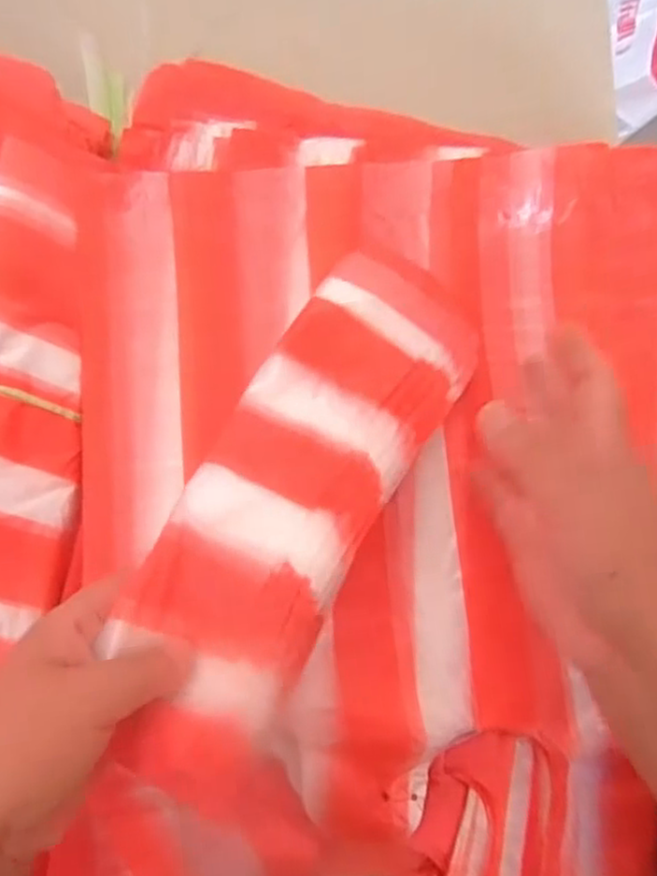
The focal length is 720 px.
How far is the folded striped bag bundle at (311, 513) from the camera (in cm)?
33.8
